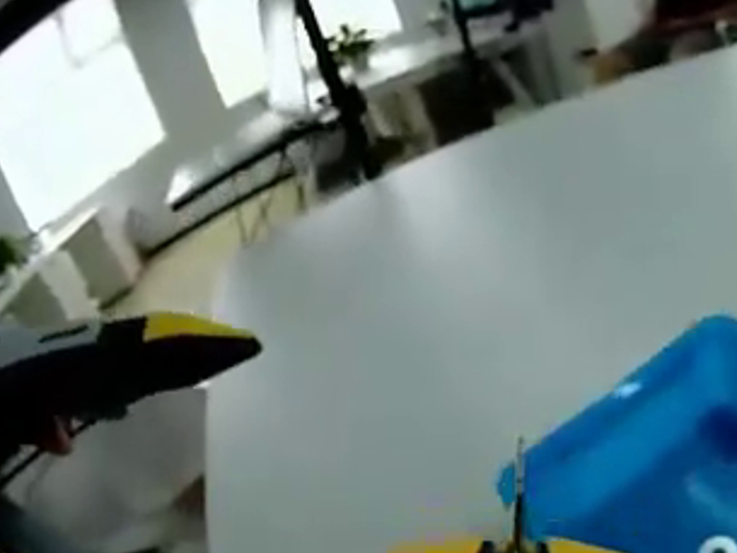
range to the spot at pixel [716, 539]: 14 cm
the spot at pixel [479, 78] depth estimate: 182 cm
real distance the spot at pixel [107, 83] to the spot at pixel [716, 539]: 457 cm
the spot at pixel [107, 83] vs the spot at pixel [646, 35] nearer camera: the spot at pixel [646, 35]
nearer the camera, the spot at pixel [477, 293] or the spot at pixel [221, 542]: the spot at pixel [221, 542]
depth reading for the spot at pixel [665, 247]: 32 cm
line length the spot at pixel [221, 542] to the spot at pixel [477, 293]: 25 cm
